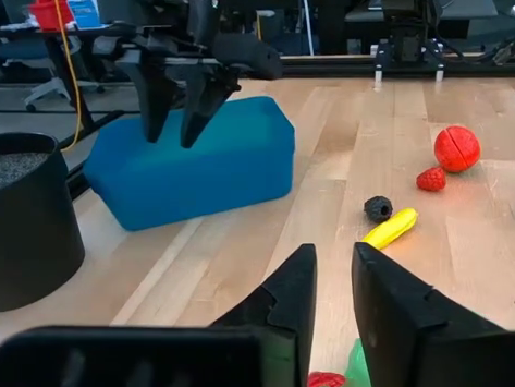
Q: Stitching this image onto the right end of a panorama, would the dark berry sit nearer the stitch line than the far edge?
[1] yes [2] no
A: [2]
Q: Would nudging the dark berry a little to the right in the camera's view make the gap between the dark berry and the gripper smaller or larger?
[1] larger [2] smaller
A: [1]
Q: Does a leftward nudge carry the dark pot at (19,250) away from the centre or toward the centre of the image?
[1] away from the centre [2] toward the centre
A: [1]
